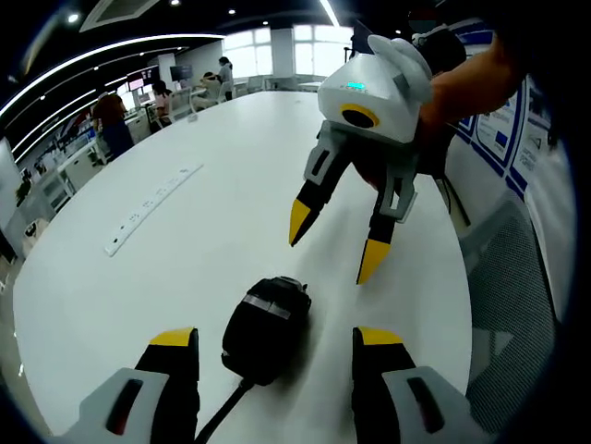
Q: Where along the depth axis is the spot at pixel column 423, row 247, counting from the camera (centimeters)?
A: 25.0 centimeters
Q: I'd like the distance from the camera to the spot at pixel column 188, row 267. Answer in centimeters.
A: 23.5 centimeters
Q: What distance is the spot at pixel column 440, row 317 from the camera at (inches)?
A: 6.8 inches
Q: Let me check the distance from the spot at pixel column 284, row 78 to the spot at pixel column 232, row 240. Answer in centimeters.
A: 571.8 centimeters
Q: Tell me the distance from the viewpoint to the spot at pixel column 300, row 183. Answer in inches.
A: 14.0 inches
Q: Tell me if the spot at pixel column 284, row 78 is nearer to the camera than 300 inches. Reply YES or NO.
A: YES
